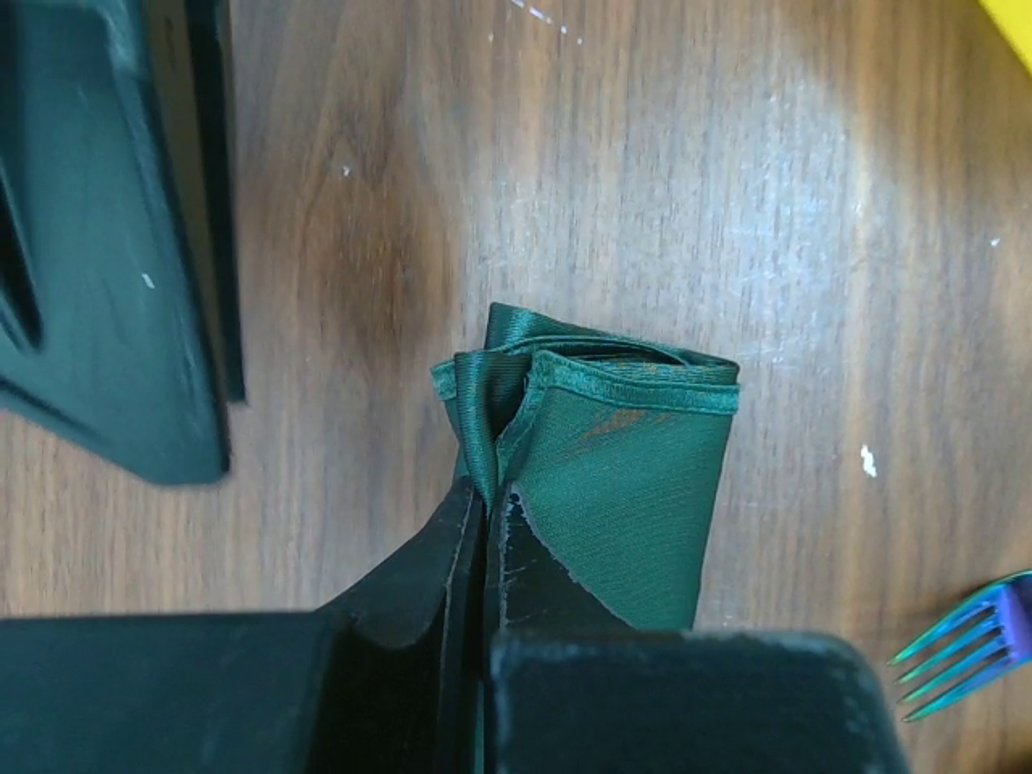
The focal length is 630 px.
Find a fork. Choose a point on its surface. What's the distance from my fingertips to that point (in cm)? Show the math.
Where the fingertips would meet: pixel (491, 496), depth ~ 14.8 cm
Fork: pixel (990, 624), depth ~ 17.0 cm
Forward = object depth - fingertip depth = 17.0 - 14.8 = 2.2 cm
Right of the fingertips ~ 13.5 cm
Down from the fingertips ~ 3.9 cm
Straight-line distance = sqrt(forward**2 + right**2 + down**2) = sqrt(2.2**2 + 13.5**2 + 3.9**2) = 14.2 cm
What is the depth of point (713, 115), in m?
0.172
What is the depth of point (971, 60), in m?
0.166
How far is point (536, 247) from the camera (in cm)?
17.7
